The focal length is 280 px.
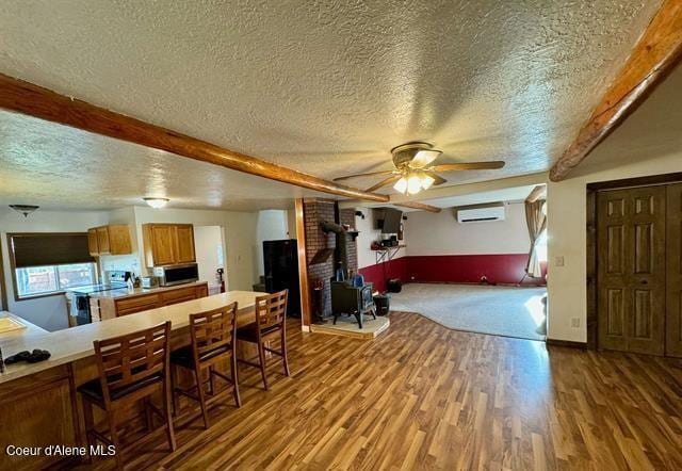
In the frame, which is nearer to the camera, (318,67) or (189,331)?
(318,67)

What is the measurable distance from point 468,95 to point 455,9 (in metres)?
0.66

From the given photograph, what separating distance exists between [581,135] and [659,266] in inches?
93.6

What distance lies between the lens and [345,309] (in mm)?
4551

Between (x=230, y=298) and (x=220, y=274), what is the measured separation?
4.45m

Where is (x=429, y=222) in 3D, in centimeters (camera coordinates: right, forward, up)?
(268, 837, 40)

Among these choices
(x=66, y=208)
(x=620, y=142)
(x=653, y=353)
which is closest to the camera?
(x=620, y=142)

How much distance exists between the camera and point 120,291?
4.57 metres

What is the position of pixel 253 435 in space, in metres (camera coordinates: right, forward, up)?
(-0.70, 2.22, -1.60)

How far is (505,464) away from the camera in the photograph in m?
1.84

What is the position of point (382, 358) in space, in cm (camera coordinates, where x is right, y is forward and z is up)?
(51, 349, -154)

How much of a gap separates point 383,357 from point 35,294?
19.6 feet

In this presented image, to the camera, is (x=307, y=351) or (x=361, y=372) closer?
(x=361, y=372)

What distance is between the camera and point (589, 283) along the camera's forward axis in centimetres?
344

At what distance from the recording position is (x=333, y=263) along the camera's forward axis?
5.33 metres

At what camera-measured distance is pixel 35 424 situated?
190 centimetres

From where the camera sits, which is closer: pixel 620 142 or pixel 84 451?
pixel 84 451

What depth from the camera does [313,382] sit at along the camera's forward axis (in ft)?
9.86

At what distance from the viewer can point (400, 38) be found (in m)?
1.05

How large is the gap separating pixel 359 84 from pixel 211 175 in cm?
209

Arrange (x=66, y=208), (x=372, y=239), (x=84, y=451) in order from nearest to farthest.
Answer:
(x=84, y=451)
(x=66, y=208)
(x=372, y=239)

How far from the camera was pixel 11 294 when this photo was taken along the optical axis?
4.59m

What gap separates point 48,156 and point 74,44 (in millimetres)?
1573
